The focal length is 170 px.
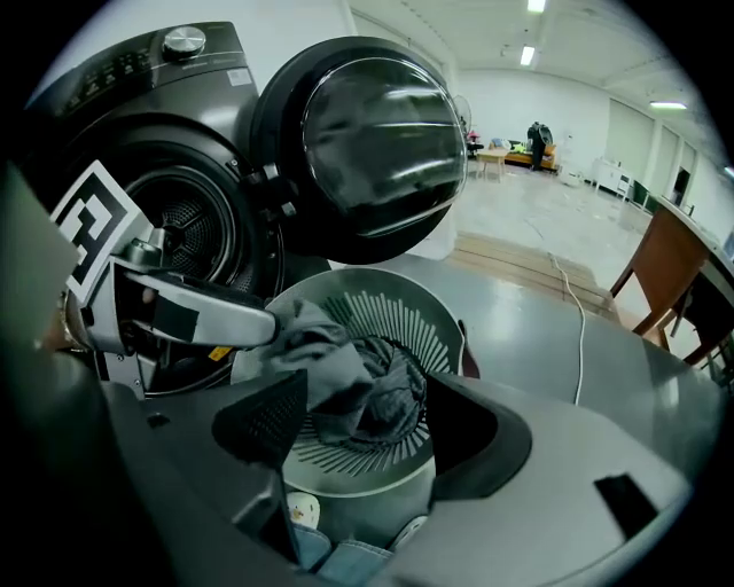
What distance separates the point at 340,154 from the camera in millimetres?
210

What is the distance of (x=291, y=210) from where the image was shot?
26.8 centimetres

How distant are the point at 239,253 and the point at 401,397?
433mm

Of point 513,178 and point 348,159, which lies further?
point 513,178

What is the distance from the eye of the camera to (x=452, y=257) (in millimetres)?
862

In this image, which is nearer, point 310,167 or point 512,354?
point 310,167

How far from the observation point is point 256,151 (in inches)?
7.42

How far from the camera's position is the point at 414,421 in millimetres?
298

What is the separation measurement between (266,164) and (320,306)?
29.0 centimetres

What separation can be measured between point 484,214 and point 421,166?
1.795 metres

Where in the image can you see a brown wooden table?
[670, 271]

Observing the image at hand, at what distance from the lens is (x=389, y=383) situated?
1.117 ft

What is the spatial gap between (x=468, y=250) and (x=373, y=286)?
0.827 meters

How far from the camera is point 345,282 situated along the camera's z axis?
0.345 meters

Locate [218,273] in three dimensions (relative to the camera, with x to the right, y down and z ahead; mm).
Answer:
(-285, -32, 271)

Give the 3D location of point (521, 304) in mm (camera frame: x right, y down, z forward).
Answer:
(537, 50, 486)

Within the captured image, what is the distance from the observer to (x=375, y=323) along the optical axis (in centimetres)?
42.8

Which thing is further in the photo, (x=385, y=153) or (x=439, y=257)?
(x=439, y=257)
